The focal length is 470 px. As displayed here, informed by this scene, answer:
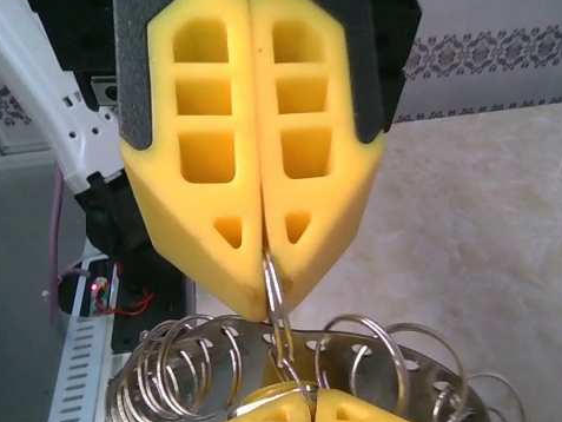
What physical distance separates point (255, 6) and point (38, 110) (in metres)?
0.353

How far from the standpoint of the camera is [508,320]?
1.458 feet

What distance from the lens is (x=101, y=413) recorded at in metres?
0.405

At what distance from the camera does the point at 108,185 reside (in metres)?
0.410

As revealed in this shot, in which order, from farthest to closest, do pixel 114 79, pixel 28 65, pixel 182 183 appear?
pixel 28 65, pixel 114 79, pixel 182 183

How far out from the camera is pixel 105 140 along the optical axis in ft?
1.340

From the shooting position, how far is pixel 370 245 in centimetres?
53.6

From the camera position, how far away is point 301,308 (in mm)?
475

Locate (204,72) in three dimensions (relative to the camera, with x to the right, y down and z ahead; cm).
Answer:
(-1.4, -2.6, 9.1)

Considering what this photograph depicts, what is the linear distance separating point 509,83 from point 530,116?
0.097m

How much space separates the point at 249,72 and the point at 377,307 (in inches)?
16.20

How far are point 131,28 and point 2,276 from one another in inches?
21.07

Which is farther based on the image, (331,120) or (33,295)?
(33,295)

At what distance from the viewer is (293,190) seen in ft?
0.284

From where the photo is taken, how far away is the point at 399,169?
0.644 m

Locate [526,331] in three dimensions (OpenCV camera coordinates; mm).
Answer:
(241, 118, 432)

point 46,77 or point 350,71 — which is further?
point 46,77

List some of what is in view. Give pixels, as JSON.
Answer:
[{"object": "keyring", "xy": [184, 366]}]
